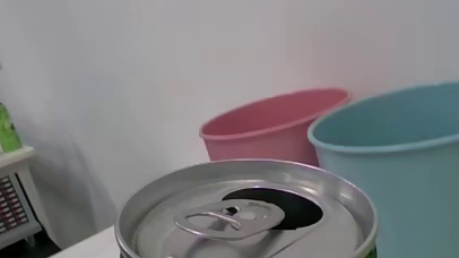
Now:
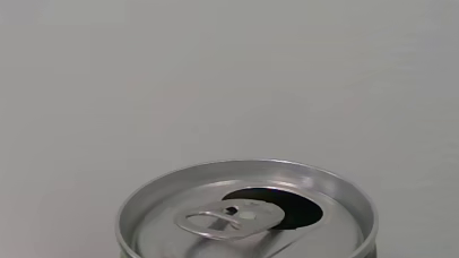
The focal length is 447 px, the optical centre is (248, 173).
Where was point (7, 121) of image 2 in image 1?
out of view
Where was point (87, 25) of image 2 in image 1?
out of view
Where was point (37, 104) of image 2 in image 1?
out of view
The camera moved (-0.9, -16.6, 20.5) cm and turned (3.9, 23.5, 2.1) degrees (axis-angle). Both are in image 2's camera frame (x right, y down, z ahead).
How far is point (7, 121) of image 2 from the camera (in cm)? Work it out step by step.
Same point in image 1: out of view, so can't triangulate
Depth ≈ 27.4 cm
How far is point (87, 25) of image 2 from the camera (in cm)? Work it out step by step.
Same point in image 1: out of view, so can't triangulate
Depth ≈ 22.5 cm
